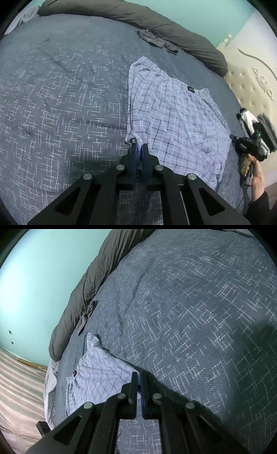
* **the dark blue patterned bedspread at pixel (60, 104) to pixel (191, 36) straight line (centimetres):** 97.8
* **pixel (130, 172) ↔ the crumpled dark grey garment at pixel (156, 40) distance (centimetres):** 54.0
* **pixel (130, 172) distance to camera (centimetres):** 7.5
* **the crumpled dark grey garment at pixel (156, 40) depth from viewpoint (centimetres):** 41.2
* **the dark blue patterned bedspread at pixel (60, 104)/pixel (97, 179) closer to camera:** pixel (97, 179)
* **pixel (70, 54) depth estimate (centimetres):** 15.7
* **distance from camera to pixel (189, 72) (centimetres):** 40.5
